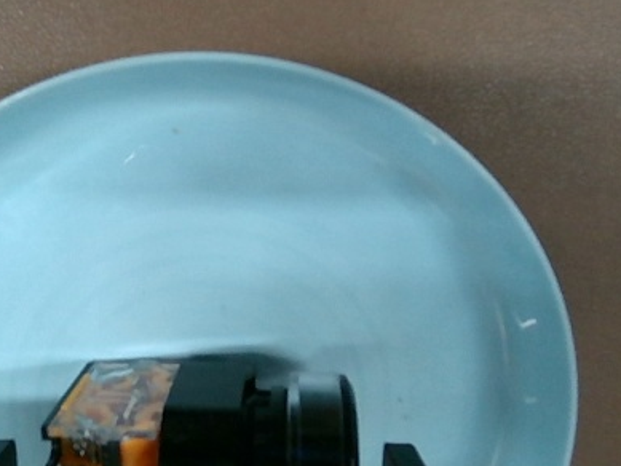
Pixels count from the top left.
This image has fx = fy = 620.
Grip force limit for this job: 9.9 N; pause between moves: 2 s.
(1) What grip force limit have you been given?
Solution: 9.9 N
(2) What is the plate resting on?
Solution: The plate is on a brown surface.
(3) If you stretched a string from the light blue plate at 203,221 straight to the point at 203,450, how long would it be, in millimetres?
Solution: 54 mm.
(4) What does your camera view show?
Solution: A light blue plate on a brown surface, with a black object with a clear-covered orange part at the bottom of the view.
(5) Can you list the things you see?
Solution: A plate, a black and orange object, a brown surface
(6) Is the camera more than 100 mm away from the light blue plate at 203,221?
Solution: Yes.
